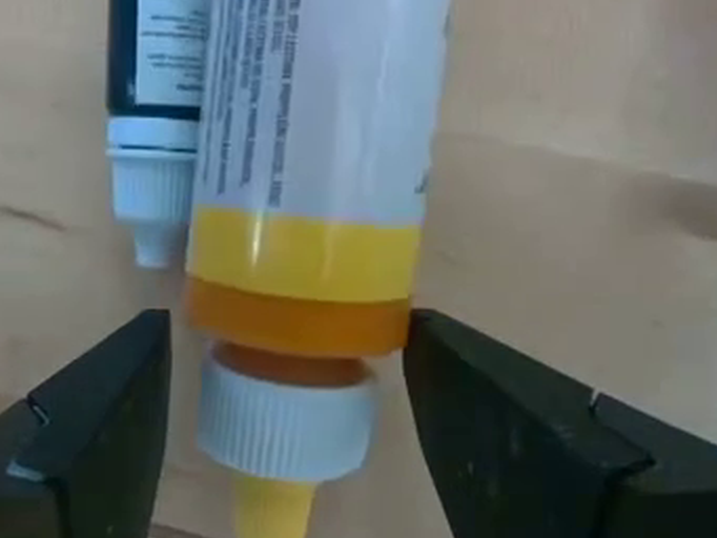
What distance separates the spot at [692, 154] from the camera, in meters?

The spot at [692, 154] sits about 0.124 m away.

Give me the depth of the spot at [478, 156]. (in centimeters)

It's about 12.3 cm away.

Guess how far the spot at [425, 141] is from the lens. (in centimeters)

9.4 cm or so.

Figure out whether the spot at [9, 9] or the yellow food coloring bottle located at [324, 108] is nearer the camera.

The nearer one is the yellow food coloring bottle located at [324, 108].

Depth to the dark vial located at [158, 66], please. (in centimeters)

Estimated at 10.2 cm.

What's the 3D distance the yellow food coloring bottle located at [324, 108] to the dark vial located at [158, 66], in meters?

roughly 0.031 m

